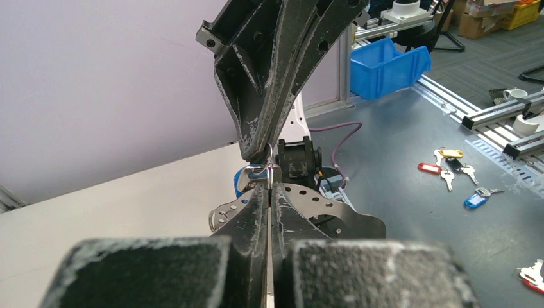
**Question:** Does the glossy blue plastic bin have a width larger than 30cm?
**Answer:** No

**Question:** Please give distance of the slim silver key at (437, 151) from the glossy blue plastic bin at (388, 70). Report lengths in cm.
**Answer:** 27.7

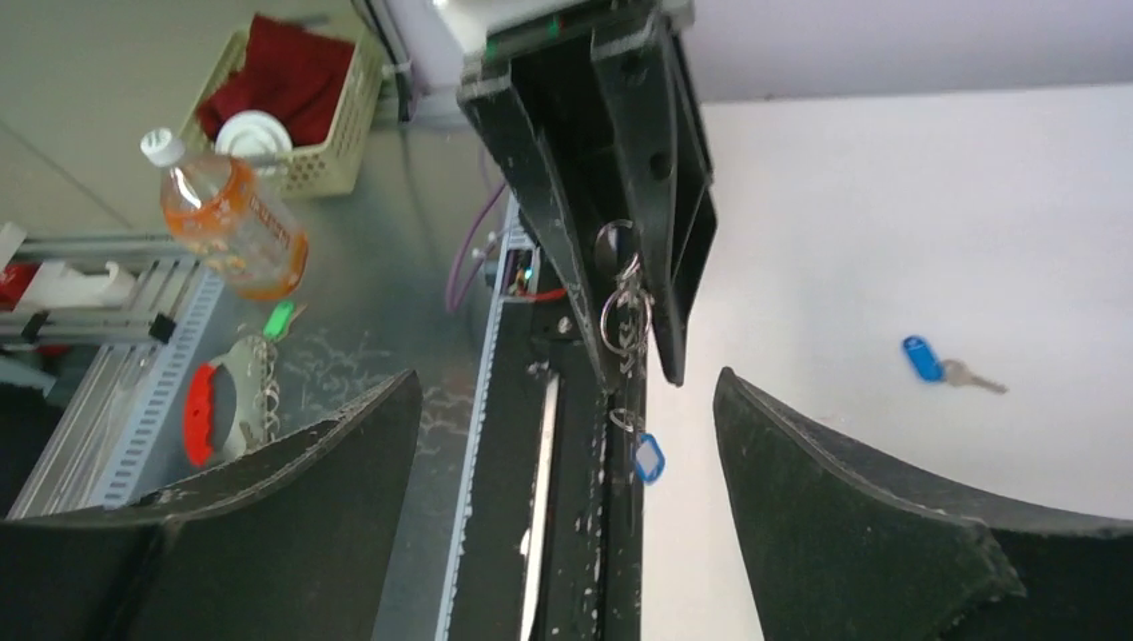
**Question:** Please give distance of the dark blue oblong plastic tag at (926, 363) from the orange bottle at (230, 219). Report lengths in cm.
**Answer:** 66.3

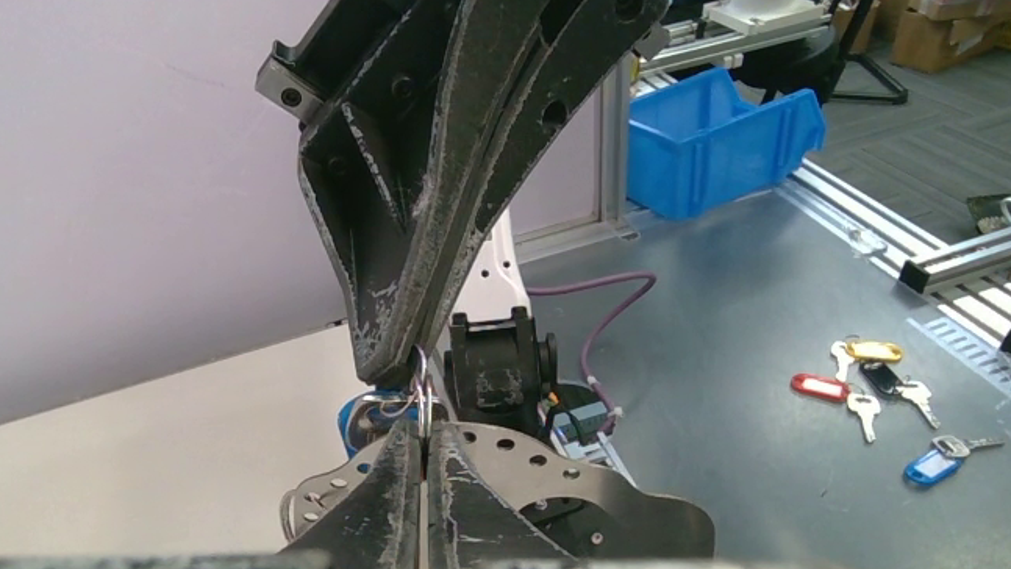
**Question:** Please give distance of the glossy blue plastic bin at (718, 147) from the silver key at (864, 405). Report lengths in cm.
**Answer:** 35.0

